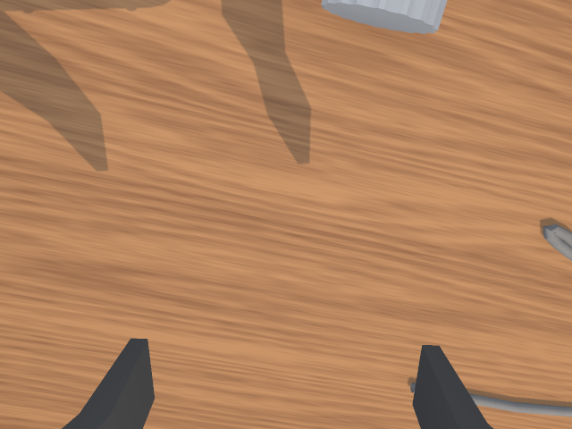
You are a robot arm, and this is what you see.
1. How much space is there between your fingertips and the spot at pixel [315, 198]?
79 mm
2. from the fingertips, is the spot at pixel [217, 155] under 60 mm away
no
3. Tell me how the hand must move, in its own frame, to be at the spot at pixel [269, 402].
left: 9 mm; down: 80 mm; forward: 69 mm
